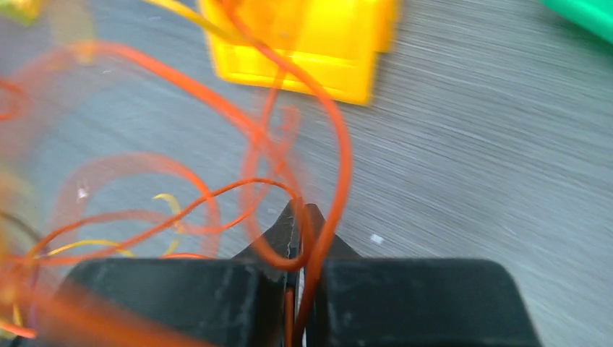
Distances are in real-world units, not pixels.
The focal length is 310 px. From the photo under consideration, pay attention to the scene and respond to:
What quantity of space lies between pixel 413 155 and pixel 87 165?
0.305 m

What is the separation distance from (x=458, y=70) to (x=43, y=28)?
0.456 m

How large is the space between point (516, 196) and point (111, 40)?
400 millimetres

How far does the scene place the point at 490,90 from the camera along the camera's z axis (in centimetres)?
21.4

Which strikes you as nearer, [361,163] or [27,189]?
[361,163]

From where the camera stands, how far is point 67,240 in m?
0.293

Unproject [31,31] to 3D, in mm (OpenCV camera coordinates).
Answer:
(-333, -172, 373)

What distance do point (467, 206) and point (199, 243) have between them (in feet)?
0.665

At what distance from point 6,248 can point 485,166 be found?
1.453ft

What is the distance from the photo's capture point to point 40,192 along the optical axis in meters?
0.316

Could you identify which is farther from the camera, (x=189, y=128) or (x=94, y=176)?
(x=94, y=176)

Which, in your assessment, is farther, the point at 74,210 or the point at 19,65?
the point at 19,65

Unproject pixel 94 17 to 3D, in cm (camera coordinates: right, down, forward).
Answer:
(-24.0, -17.6, 34.7)

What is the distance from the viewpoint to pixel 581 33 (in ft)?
0.674

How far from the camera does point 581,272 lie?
180 millimetres

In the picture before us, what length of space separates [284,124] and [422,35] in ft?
0.412

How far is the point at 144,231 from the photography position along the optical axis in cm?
27.1

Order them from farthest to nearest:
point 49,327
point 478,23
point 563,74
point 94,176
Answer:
1. point 94,176
2. point 478,23
3. point 563,74
4. point 49,327

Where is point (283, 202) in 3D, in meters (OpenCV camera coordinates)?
(-0.019, 0.021, 0.241)

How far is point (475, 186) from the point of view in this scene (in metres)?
0.205

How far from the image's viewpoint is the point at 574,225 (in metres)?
0.186

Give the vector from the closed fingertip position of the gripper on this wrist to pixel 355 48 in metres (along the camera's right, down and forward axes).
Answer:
(0.032, -0.094, 0.040)

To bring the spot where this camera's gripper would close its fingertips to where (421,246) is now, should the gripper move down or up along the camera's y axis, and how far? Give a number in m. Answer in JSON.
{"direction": "down", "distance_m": 0.031}

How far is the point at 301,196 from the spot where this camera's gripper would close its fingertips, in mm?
88

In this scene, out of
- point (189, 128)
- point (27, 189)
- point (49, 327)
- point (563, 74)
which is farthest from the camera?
point (27, 189)

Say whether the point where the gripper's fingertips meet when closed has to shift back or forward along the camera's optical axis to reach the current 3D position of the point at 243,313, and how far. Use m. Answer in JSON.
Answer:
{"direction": "back", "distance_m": 0.115}

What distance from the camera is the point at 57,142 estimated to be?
323 mm
